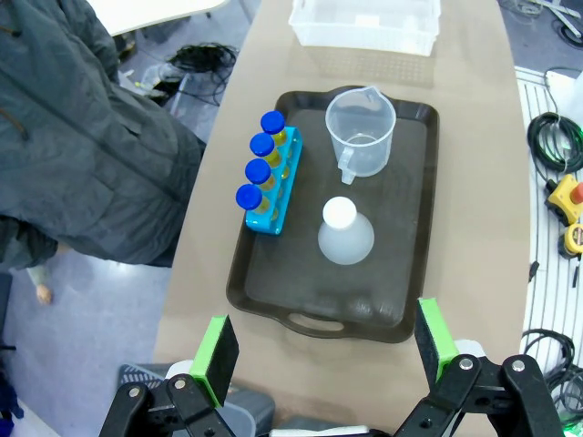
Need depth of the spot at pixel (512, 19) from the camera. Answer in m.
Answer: approx. 1.496 meters
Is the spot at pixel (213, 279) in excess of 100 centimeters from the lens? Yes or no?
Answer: no
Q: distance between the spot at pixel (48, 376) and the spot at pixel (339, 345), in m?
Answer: approx. 2.195 meters
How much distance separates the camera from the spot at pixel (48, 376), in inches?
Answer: approx. 62.7 inches
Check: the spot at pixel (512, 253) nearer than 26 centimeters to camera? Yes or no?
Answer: no
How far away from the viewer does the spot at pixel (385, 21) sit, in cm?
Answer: approx. 60.5 centimeters
